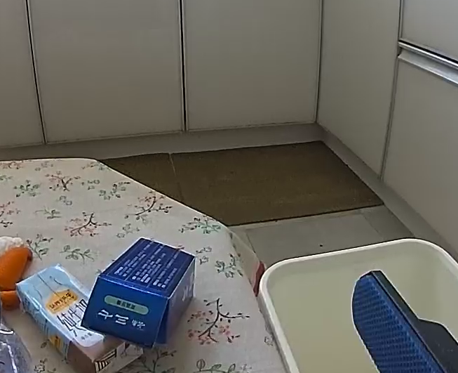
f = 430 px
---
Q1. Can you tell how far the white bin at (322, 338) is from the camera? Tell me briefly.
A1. Depth: 490 mm.

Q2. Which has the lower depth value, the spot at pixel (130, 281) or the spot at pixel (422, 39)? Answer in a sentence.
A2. The spot at pixel (130, 281) is closer.

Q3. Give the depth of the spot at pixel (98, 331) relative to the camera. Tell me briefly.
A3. 281 mm.

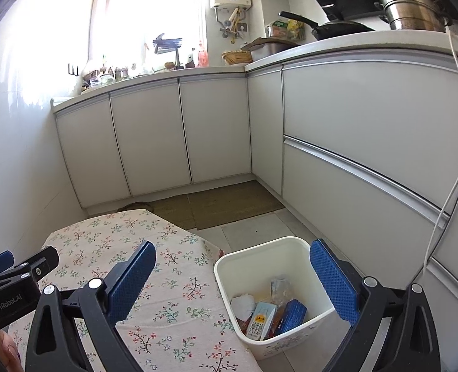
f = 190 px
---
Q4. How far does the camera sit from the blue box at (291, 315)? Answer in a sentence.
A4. The camera is 380 mm from the blue box at (291, 315).

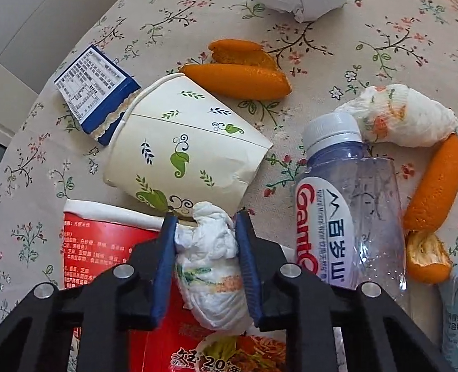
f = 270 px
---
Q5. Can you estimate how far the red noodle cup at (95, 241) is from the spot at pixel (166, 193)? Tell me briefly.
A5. roughly 48 mm

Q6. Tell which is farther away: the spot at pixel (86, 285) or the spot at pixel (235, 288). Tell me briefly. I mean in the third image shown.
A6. Probably the spot at pixel (235, 288).

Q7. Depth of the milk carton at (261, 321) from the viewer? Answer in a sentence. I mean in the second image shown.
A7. It's about 384 mm away.

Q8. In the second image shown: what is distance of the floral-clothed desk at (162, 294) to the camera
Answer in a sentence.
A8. That's 318 mm.

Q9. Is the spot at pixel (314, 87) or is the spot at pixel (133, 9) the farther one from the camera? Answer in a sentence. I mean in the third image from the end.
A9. I'd go with the spot at pixel (314, 87).

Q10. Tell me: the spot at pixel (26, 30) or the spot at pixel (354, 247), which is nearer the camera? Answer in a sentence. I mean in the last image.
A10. I'd say the spot at pixel (354, 247).

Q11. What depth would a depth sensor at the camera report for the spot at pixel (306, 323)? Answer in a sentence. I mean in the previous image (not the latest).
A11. The depth is 238 mm.

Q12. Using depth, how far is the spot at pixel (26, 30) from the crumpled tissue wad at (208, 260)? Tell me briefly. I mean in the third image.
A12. Straight line: 441 mm.

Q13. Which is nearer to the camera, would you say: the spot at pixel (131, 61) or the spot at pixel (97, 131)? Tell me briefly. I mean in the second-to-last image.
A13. Closer: the spot at pixel (97, 131)

